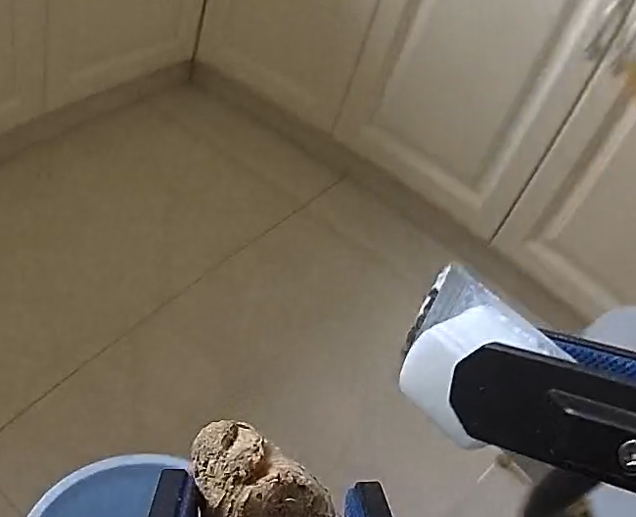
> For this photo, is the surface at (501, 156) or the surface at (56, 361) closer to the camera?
Closer: the surface at (56, 361)
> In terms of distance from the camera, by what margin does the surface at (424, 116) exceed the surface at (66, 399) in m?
Estimated 0.407 meters.
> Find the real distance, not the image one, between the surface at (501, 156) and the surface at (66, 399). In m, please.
Around 0.913 meters.
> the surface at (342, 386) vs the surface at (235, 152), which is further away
Probably the surface at (235, 152).
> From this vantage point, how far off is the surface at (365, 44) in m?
Roughly 1.250 meters.
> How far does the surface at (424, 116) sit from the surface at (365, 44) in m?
Around 0.192 meters, point to point.
